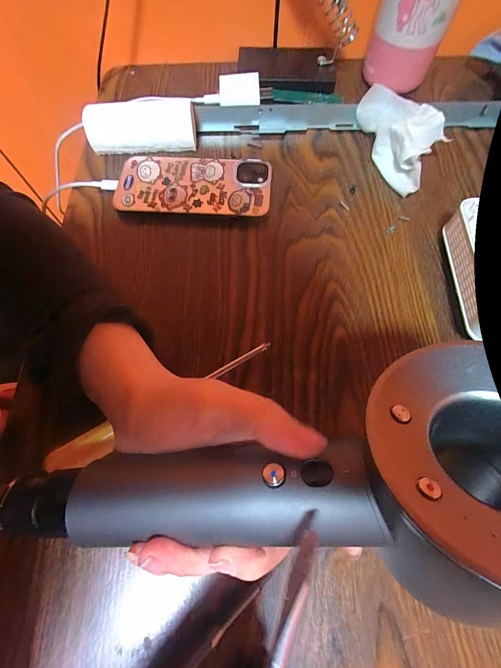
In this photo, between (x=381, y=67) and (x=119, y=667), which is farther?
(x=381, y=67)

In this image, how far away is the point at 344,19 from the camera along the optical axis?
283 millimetres

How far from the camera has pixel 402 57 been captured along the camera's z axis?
0.292 metres

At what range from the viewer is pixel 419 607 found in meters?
0.162

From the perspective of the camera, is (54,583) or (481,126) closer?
(54,583)

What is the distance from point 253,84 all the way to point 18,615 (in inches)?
17.93

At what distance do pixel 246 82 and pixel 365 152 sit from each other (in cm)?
13.8

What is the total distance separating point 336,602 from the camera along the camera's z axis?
0.163 m

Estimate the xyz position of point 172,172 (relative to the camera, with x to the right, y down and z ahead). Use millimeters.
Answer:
(-75, -155, 275)

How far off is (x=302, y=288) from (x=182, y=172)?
0.531 feet

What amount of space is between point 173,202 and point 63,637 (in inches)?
12.09

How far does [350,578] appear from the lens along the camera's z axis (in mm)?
167

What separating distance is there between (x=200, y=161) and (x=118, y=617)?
0.351 meters

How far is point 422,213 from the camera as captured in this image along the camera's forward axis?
0.266 m

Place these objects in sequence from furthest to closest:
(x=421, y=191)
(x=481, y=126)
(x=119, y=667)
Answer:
(x=481, y=126)
(x=421, y=191)
(x=119, y=667)

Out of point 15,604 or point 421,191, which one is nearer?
point 15,604

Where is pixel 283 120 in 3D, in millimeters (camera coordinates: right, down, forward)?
(35, -226, 304)

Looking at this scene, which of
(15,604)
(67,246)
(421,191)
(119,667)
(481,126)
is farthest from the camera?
(481,126)

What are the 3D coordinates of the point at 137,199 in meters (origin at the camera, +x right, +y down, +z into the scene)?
(-0.105, -0.125, 0.267)

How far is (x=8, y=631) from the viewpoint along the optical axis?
17.0cm

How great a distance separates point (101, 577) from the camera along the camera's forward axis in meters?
0.169

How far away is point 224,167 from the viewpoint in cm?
27.9

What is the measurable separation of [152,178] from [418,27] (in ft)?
0.935
